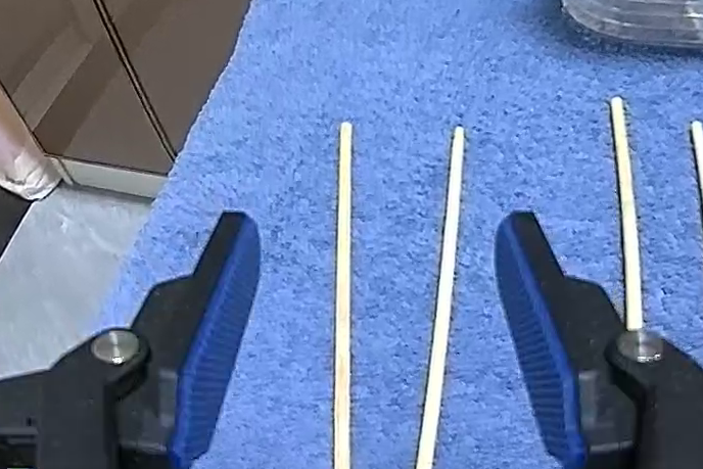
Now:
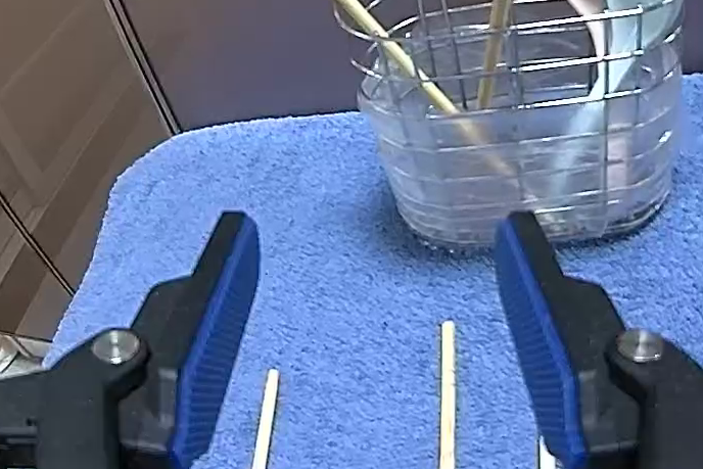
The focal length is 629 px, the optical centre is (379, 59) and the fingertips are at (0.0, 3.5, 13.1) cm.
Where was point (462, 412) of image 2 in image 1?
[635, 170]
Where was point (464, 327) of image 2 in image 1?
[628, 105]
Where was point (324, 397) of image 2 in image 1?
[508, 154]
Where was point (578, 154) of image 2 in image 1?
out of view
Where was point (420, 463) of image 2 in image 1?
[601, 212]
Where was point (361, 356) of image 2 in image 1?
[539, 121]
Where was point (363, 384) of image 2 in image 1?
[543, 144]
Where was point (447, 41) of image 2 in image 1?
out of view
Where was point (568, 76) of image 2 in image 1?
out of view
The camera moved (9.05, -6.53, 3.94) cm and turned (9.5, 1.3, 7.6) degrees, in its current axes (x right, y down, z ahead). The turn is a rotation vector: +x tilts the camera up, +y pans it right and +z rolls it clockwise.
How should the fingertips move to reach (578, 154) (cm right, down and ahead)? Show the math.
In image 1: out of view, so can't triangulate
Depth by eye ≈ 25.9 cm
Right of the camera ≈ 8.6 cm
Down from the camera ≈ 4.1 cm
Offset = (right, down, depth) - fingertips = (8.6, 4.1, 25.9) - (0.0, 3.5, 13.1) = (8.6, 0.6, 12.8) cm
If I closed now, would that point be between the fingertips? no
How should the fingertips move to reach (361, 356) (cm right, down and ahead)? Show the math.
In image 1: (539, 121)
Lens distortion: noticeable, but triangulation still works here
Without the rotation = (539, 121) rotated by (-9.5, -1.3, -7.6) degrees = (542, 206)
Parallax in x = 542 - 361 = 181 px
Pixels from centre = 542 - 379 = 163 px
Depth = (focal length · move right - pixels from centre · move ahead) / parallax = (629 · 9.05 - 163 · 3.94) / 181 = (5692.45 - 642.22) / 181 = 5050.23 / 181 = 27.9 cm
Right of the camera ≈ -0.9 cm
Down from the camera ≈ 14.3 cm
Offset = (right, down, depth) - fingertips = (-0.9, 14.3, 27.9) - (0.0, 3.5, 13.1) = (-0.9, 10.8, 14.8) cm
If I closed now, would that point be between the fingertips? no
